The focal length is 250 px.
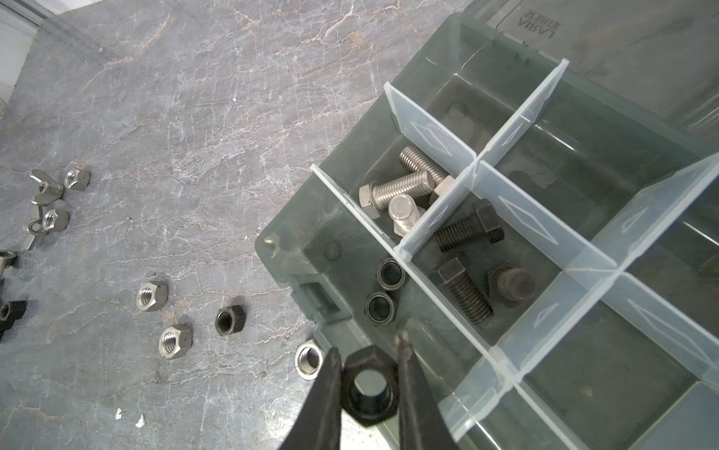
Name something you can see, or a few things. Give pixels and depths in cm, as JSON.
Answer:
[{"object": "black nut", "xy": [369, 385], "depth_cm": 7.6}]

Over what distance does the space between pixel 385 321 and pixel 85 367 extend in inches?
12.77

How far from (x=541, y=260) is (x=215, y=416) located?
270mm

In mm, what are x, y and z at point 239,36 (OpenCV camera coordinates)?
(-151, -195, 294)

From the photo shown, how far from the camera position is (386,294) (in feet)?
0.568

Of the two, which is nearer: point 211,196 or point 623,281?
point 623,281

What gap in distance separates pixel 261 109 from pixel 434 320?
245 millimetres

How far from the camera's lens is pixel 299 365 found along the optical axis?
0.605 ft

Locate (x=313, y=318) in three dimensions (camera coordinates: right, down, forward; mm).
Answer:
(-33, 57, 150)

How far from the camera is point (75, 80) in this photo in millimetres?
386

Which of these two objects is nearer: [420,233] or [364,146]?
[420,233]

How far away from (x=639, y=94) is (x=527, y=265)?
0.417 ft

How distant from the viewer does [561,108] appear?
0.153m

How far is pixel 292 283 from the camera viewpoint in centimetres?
15.9

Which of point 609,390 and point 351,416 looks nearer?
point 351,416

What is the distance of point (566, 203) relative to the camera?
0.162 m

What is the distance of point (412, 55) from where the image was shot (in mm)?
221

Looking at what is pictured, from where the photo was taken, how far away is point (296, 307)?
20.5 cm
